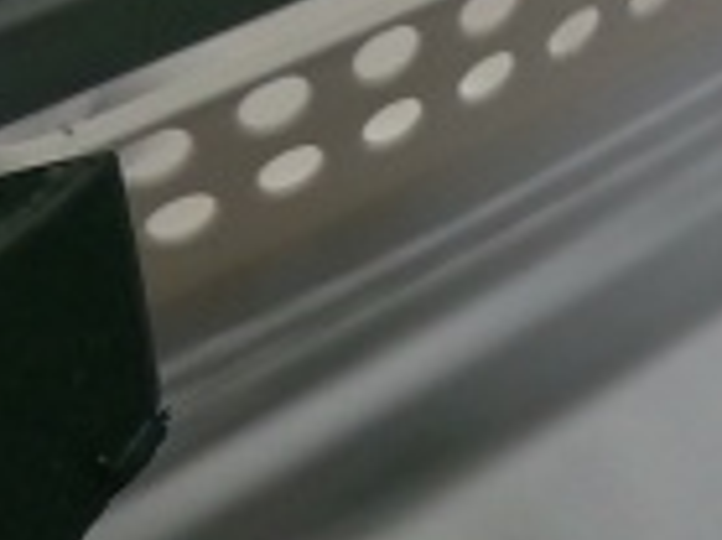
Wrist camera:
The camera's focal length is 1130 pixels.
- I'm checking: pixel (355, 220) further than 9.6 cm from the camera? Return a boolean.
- True
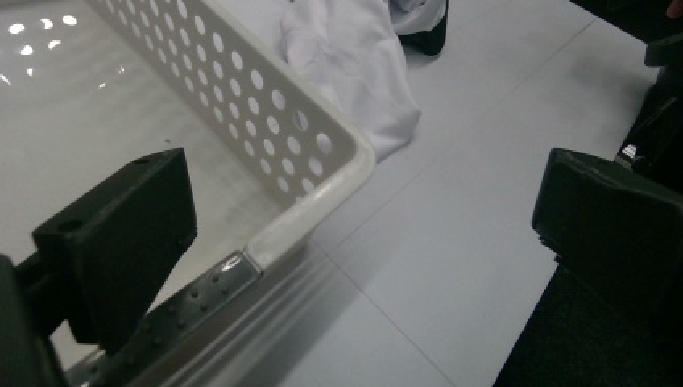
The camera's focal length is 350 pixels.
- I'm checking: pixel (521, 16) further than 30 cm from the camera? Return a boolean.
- True
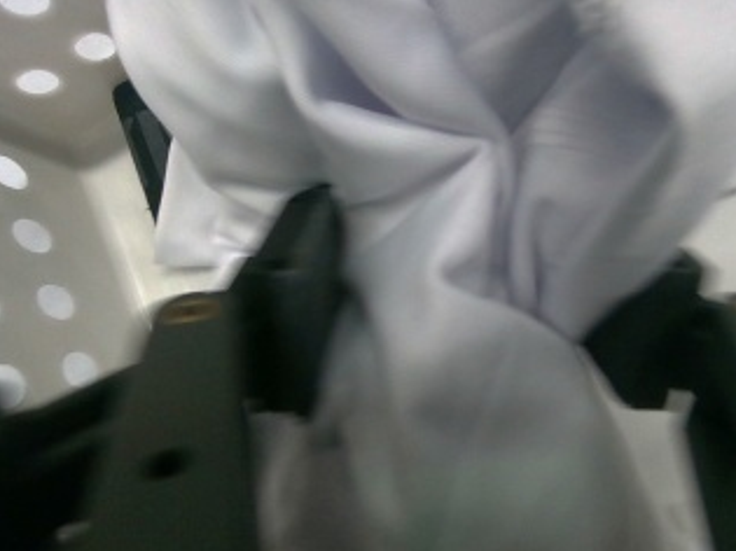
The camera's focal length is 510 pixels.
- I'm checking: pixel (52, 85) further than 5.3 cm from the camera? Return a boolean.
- True
